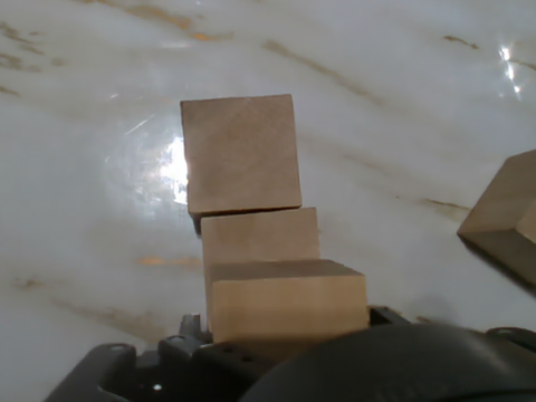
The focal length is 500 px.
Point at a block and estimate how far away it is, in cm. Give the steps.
Pixel: (238, 128)
Edges: (237, 98), (245, 212)
Apparent size = √((245 − 237)² + (212 − 98)²) = 114 px
Actual size ≈ 5.9 cm
Distance = focal length × actual size / apparent size = 500 × 5.9 / 114 = 25.9 cm
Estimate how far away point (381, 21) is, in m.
0.323
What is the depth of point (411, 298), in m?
0.308
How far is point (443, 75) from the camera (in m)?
0.320
